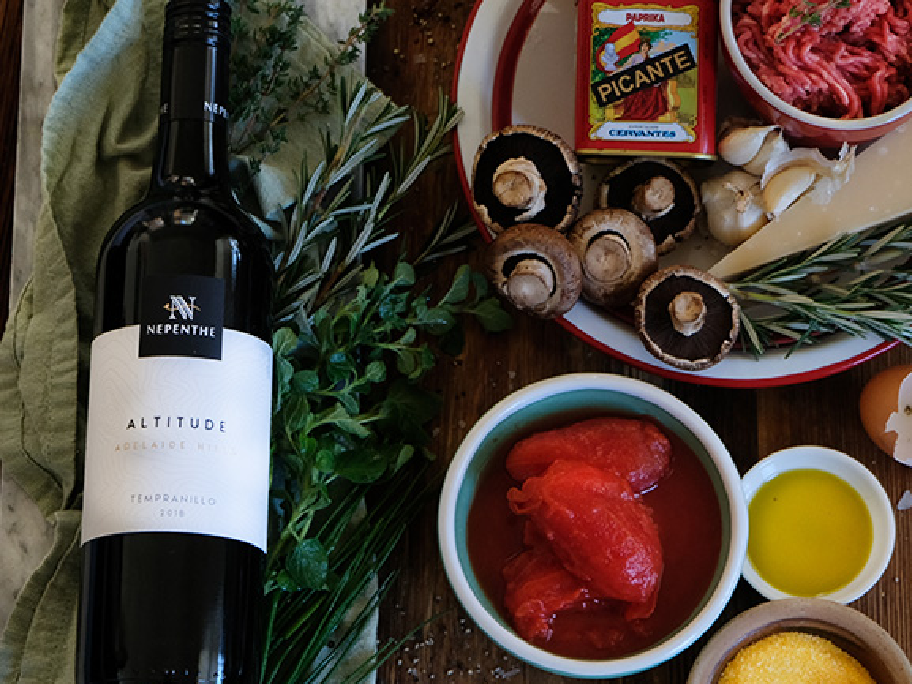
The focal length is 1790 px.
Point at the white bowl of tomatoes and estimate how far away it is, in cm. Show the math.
Location: (593, 525)
Opposite edges: (448, 471), (735, 582)
Apparent span = sqrt((735 - 448)^2 + (582 - 471)^2) = 308 px
Actual span ≈ 13.5 cm
Depth = focal length * actual span / apparent span = 1790 * 13.5 / 308 = 78.5 cm
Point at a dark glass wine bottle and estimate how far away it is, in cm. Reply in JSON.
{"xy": [179, 417], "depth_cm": 71.1}
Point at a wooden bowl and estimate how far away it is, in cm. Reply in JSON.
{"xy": [851, 643], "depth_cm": 80.7}
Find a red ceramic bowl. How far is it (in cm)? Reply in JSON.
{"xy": [797, 116], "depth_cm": 77.4}
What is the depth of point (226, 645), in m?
0.734
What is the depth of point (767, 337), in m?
0.805
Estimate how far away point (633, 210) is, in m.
0.802
